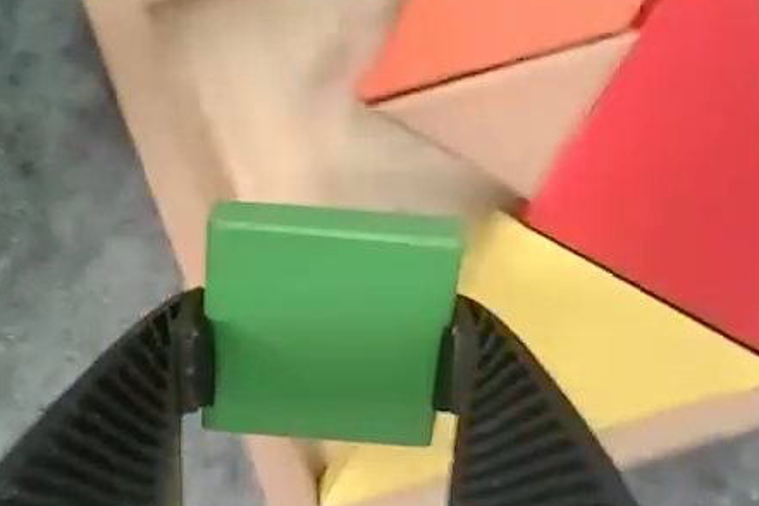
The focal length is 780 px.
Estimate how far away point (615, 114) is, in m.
0.140
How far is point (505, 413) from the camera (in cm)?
9.9
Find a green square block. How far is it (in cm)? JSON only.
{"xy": [329, 320], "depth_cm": 11.8}
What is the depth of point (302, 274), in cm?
11.6
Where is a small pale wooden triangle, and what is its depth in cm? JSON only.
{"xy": [510, 112], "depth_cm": 13.9}
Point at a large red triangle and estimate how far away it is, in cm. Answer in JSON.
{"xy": [692, 179], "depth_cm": 14.5}
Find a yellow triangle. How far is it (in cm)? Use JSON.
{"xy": [580, 334], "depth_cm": 15.4}
